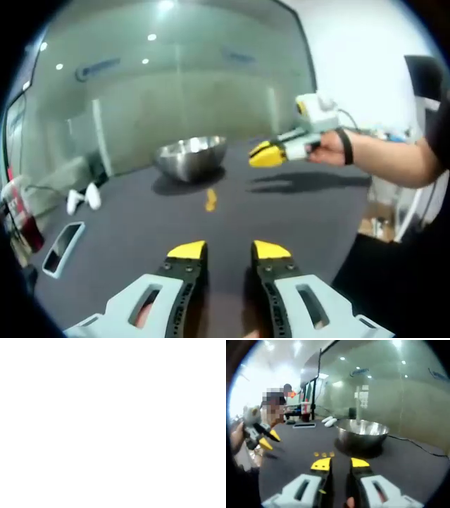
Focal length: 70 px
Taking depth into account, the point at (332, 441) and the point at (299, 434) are 190mm apart.
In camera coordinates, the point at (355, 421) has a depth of 339mm.
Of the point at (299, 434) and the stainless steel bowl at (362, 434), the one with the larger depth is the point at (299, 434).
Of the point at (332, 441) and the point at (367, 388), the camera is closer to the point at (332, 441).
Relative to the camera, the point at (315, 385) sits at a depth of 808mm.
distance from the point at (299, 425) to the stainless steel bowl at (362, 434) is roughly 475mm
